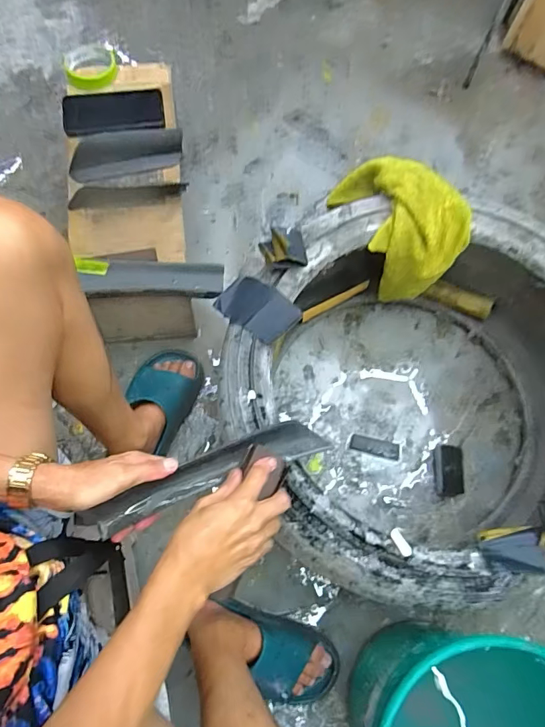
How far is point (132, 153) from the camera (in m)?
0.690
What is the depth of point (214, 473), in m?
0.464
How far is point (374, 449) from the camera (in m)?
0.800
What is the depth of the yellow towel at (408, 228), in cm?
70.2
